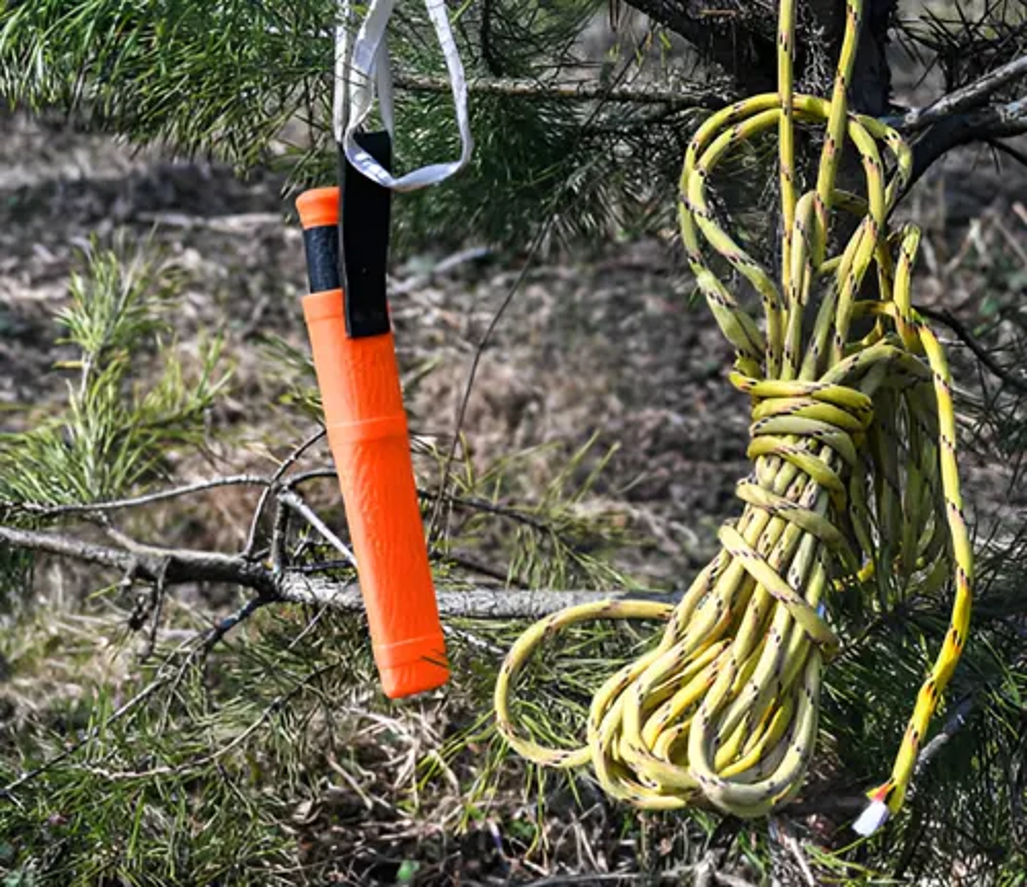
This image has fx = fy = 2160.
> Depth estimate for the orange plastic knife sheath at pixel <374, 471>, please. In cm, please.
106.2cm.
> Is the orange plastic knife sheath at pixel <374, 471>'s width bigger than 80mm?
No.
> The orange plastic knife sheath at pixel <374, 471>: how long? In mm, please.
250mm.
